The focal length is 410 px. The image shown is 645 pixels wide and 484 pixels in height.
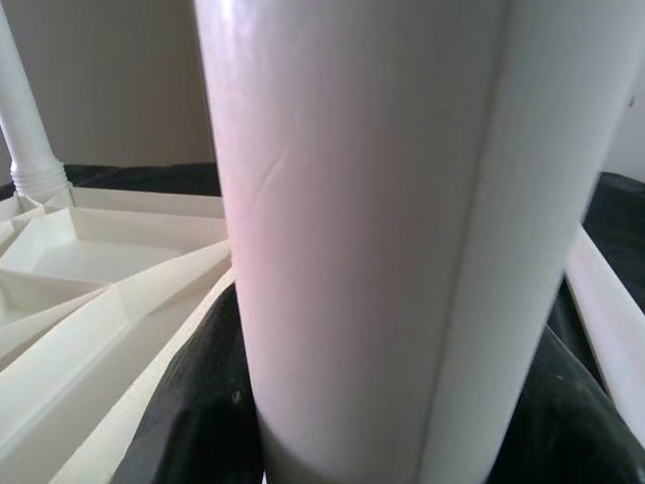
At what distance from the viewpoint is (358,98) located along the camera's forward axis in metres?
0.041

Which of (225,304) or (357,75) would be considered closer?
(357,75)

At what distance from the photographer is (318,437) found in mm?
54

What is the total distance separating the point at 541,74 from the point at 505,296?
1.06 inches

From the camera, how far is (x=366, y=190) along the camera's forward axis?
0.045 meters

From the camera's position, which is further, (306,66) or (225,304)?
(225,304)

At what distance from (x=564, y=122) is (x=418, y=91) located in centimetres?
1.7

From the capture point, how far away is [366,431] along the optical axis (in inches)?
2.10

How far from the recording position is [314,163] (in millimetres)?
46

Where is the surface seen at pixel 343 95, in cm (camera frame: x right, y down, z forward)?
(0.2, -1.5, 4.2)

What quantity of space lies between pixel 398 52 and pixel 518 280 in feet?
0.106

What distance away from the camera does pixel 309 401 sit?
0.174 feet

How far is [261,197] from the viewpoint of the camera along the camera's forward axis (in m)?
0.052

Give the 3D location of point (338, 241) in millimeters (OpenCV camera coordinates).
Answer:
(2, 1, 49)

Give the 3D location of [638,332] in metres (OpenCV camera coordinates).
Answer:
(0.192, 0.058, 0.245)

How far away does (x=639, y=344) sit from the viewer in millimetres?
235

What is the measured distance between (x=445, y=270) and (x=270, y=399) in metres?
0.030

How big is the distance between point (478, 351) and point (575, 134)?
0.096ft

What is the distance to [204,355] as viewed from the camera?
6.2 centimetres
